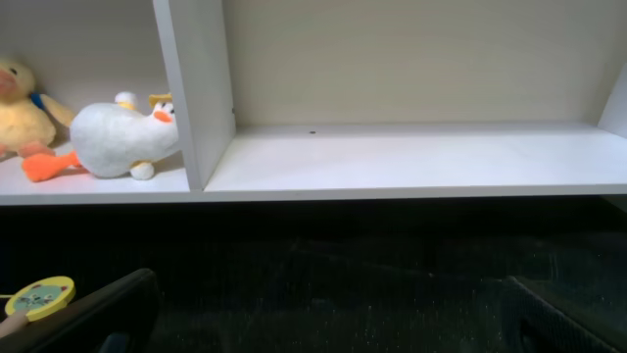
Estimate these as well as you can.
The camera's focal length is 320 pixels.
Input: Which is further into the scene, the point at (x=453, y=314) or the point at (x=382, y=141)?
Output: the point at (x=382, y=141)
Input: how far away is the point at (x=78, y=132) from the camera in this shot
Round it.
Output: 0.31m
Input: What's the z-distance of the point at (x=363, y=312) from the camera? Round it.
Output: 0.29m
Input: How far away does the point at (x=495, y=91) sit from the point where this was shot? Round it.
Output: 0.48m
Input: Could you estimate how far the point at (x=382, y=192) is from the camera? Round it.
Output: 0.32m
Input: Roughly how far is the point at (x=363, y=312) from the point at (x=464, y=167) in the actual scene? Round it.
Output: 0.19m
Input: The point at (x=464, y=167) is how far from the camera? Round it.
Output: 0.36m
